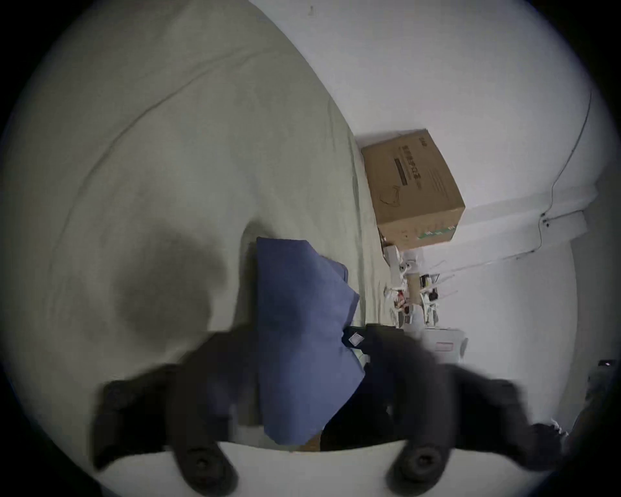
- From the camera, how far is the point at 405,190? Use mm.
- 880 mm.
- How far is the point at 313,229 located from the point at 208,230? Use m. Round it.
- 0.17 m.
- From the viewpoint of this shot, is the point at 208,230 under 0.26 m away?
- Yes.
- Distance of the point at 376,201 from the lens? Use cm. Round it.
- 95 cm.
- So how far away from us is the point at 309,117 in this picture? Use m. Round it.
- 0.36 m.
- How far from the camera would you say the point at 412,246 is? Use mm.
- 1186 mm.
